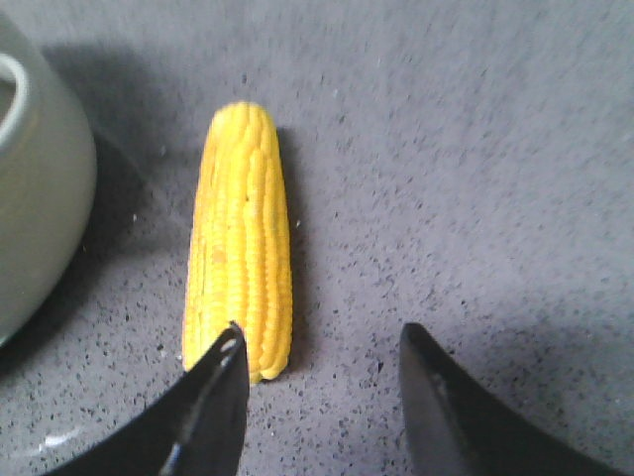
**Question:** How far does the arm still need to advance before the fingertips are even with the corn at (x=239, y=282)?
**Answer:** Looking down the gripper's axis, the fingertips are behind the corn at (x=239, y=282) by 3.9 inches.

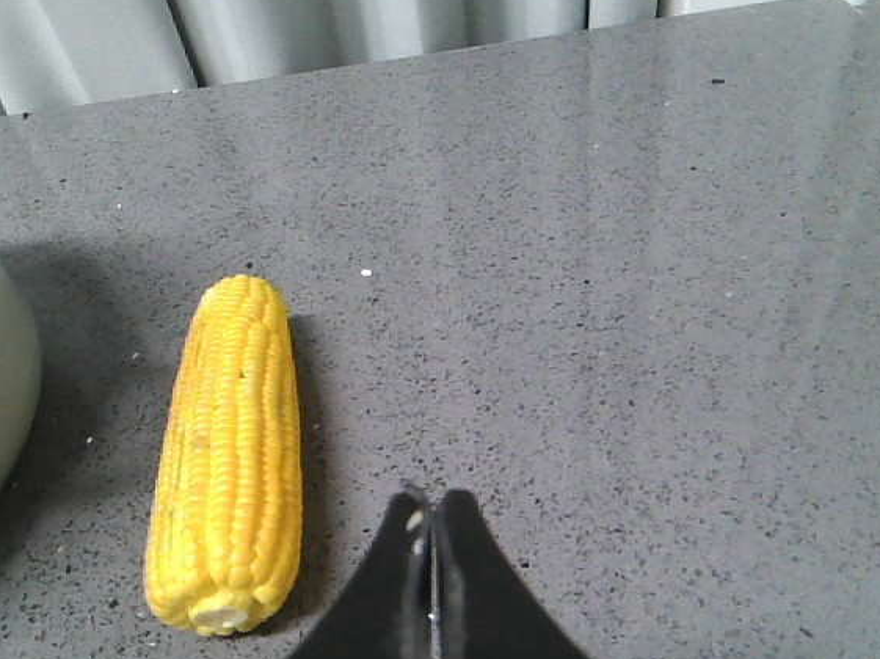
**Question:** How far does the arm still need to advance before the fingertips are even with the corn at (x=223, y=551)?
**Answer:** Looking down the gripper's axis, the fingertips are behind the corn at (x=223, y=551) by 4.1 inches.

